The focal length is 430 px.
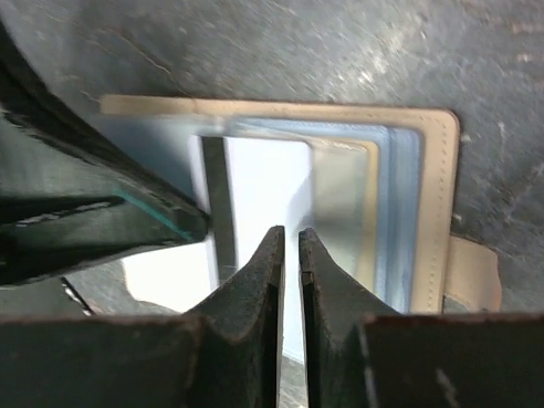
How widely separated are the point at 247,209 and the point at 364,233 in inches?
1.91

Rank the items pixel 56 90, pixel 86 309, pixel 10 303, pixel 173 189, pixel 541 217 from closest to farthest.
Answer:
1. pixel 541 217
2. pixel 173 189
3. pixel 56 90
4. pixel 86 309
5. pixel 10 303

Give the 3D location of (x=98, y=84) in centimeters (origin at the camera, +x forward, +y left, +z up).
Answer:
(21.0, 8.3, 5.8)

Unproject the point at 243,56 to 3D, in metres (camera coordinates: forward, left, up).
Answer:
(0.163, 0.011, 0.056)

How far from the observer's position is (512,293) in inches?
5.32

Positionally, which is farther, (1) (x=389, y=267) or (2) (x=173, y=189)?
(2) (x=173, y=189)

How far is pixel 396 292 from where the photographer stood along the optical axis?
14.9cm

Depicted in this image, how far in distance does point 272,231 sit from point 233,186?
1.53 inches

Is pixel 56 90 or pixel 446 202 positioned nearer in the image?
pixel 446 202

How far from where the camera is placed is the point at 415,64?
131mm

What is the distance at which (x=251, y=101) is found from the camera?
0.167m

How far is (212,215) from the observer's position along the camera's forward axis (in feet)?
0.603

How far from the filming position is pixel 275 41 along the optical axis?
154 millimetres

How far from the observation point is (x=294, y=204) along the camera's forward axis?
15.7 centimetres

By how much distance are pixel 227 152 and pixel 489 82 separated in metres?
0.096

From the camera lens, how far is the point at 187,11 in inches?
6.72

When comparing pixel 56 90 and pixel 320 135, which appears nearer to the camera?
pixel 320 135

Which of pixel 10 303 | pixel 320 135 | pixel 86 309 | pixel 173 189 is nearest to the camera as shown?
pixel 320 135

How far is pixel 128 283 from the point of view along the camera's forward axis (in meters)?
0.242

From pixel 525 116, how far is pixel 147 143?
156mm

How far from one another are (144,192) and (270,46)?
0.072 metres

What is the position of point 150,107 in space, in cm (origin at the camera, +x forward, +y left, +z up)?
(19.6, 5.4, 4.3)
